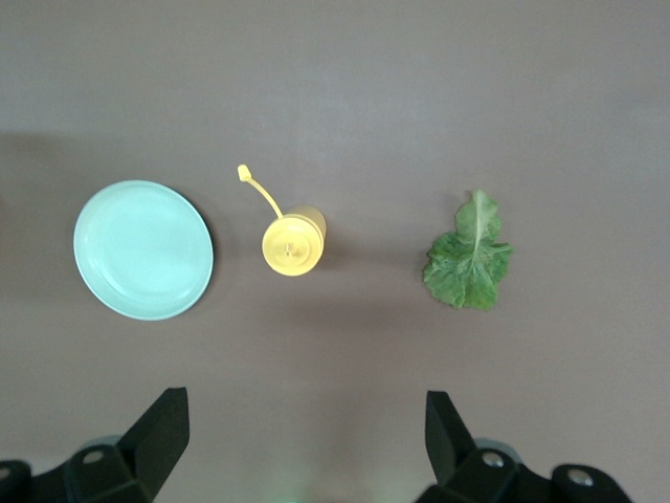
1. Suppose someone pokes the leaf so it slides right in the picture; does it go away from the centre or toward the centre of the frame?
Away from the centre
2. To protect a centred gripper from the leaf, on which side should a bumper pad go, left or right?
Right
